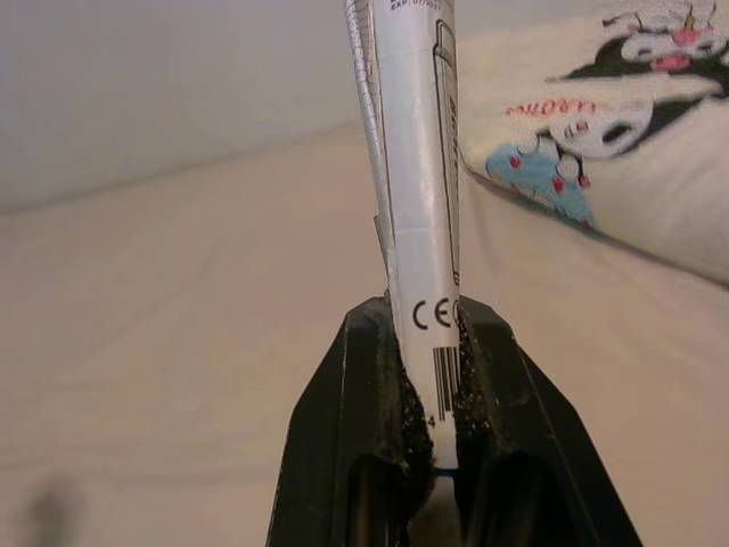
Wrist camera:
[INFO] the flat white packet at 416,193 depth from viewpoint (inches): 2.8
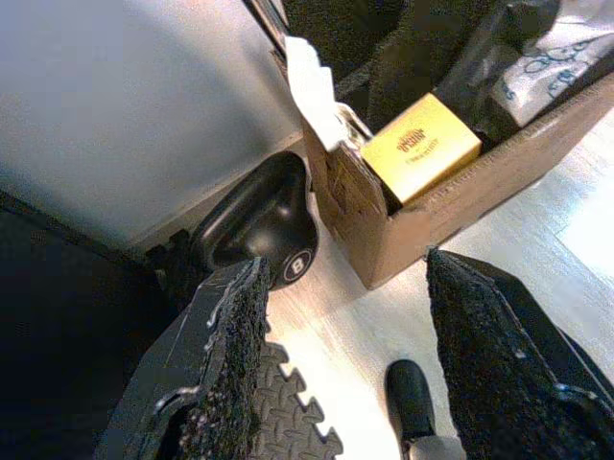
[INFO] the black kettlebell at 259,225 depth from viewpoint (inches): 23.5
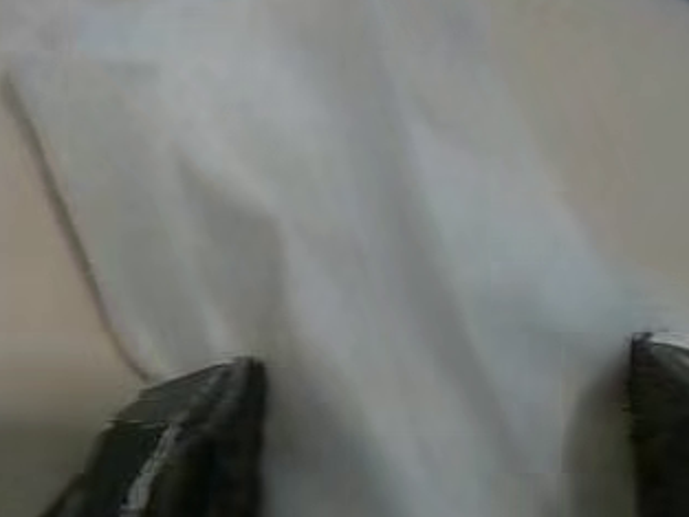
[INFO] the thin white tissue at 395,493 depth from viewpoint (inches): 3.5
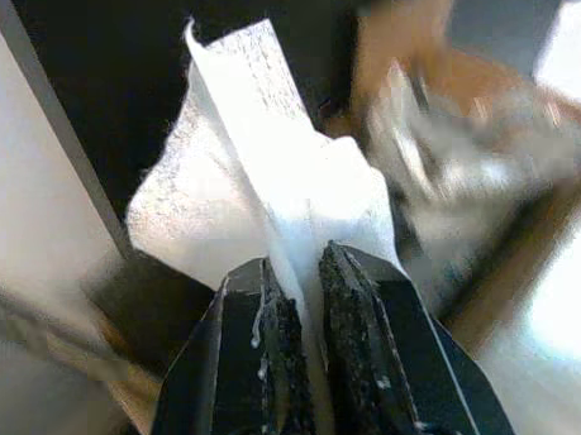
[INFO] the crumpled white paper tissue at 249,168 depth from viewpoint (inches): 3.9
